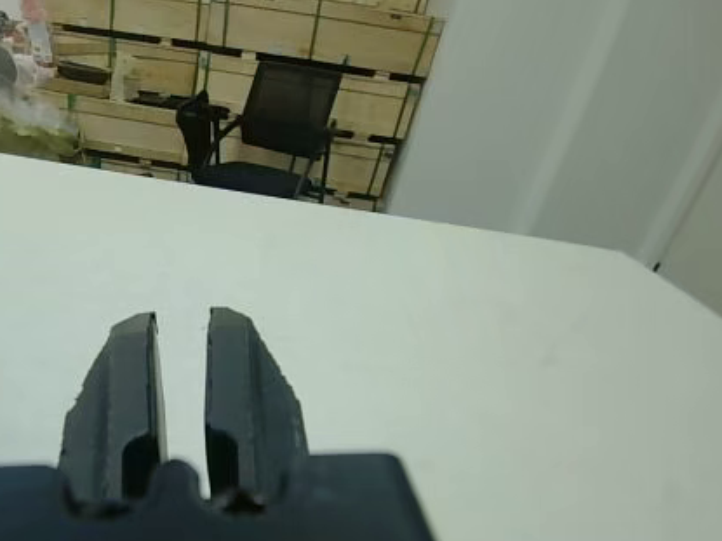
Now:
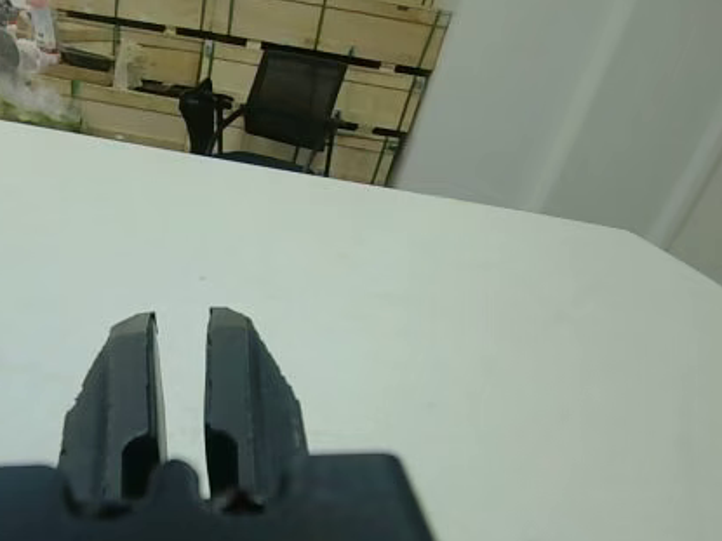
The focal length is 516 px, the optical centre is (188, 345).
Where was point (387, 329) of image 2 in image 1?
[384, 376]
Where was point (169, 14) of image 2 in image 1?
[164, 26]
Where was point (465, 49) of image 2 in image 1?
[458, 56]
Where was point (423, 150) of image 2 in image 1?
[418, 160]
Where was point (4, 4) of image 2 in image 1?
[0, 17]
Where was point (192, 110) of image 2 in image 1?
[189, 122]
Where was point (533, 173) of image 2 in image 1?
[528, 177]
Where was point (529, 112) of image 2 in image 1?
[524, 117]
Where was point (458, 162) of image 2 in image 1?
[454, 168]
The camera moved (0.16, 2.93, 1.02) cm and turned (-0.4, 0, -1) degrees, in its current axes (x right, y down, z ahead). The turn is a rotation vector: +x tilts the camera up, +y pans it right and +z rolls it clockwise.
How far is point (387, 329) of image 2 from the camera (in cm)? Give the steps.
In image 1: (384, 376)
Lens distortion: small
Without the rotation = (384, 376) rotated by (0.4, 0, 1) degrees = (383, 376)
Disparity in y = 376 - 329 = 47 px
Pixels from centre = 376 - 345 = 31 px
Depth = (focal length * move down - pixels from centre * move ahead) / disparity = (516 * 2.93 - 31 * 1.02) / 47 = (1511.88 - 31.62) / 47 = 1480.26 / 47 = 31.5 cm
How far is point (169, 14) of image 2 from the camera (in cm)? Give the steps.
In image 1: (164, 26)
Lens distortion: small
Without the rotation = (164, 26) rotated by (0.4, 0, 1) degrees = (170, 21)
Disparity in y = 21 - 14 = 7 px, too small to triangulate
Estimated depth ~ 261.2 cm
